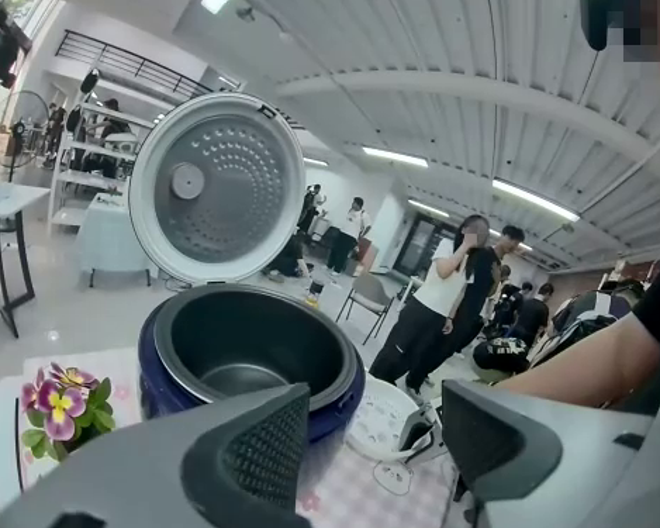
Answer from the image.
distance from camera to point (x=480, y=202)?
A. 14.57 meters
B. 1.82 meters
C. 7.28 meters
D. 3.64 meters
Answer:
D
Find the real distance, not the image one, between point (x=427, y=95) and point (x=362, y=140).
A. 2.08 meters
B. 1.38 meters
Answer:
A
farther from camera: point (x=427, y=95) or point (x=362, y=140)?
A. point (x=362, y=140)
B. point (x=427, y=95)
Answer:
A
Report the depth value at point (x=330, y=285).
A. 37.45 meters
B. 17.42 meters
C. 8.11 meters
D. 3.77 meters
Answer:
D
Of point (x=443, y=118) and point (x=474, y=182), which lies nearer to the camera?
A. point (x=443, y=118)
B. point (x=474, y=182)
Answer:
A
How far does point (x=531, y=190) lie from the point of view of this shot?
A. 1.93 meters
B. 3.12 meters
C. 8.18 meters
D. 5.05 meters
Answer:
A
Let me check the distance from point (x=474, y=182) to point (x=443, y=118).
A. 3.31 meters
B. 1.52 meters
Answer:
B
In three-dimensional space, how far apart are point (x=330, y=285) and point (x=531, y=190)?
A. 3.41 meters
B. 2.10 meters
Answer:
A
